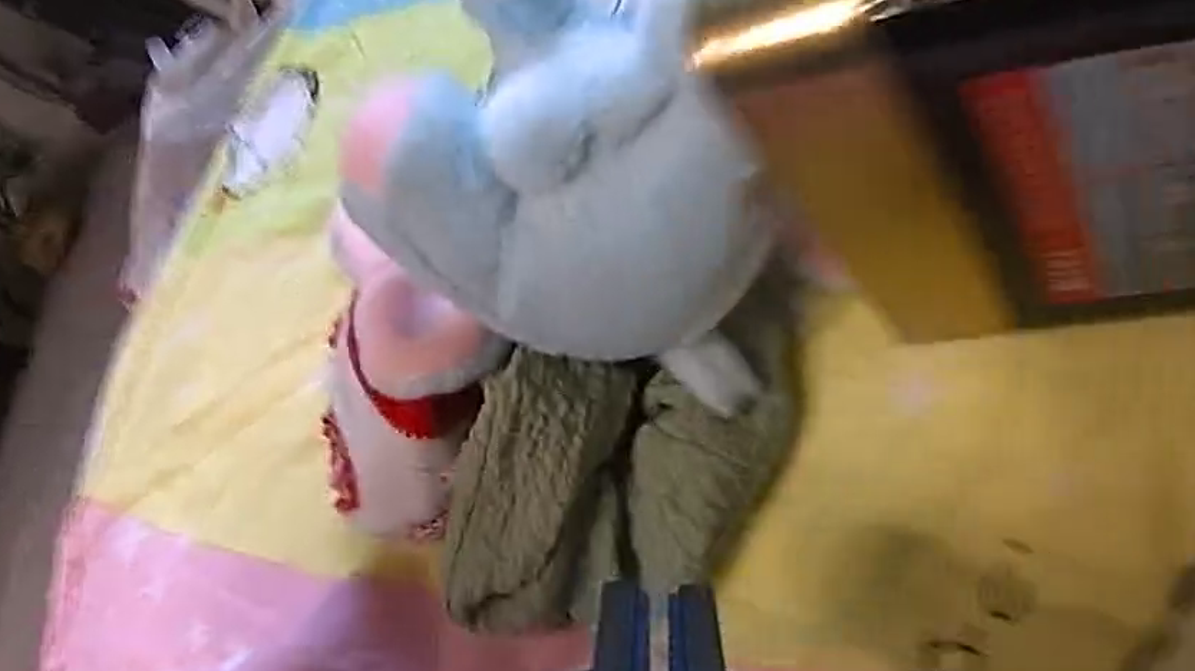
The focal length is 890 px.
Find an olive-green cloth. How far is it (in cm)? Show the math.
Position in the image: (590, 470)
Opposite edges: (448, 516), (799, 411)
Size in the image = √((799 − 448)² + (516 − 411)²) = 366 px
True size ≈ 7.6 cm
Depth = focal length × true size / size in the image = 890 × 7.6 / 366 = 18.5 cm
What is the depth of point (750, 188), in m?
0.148
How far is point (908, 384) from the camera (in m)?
0.172
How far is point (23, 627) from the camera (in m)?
1.281
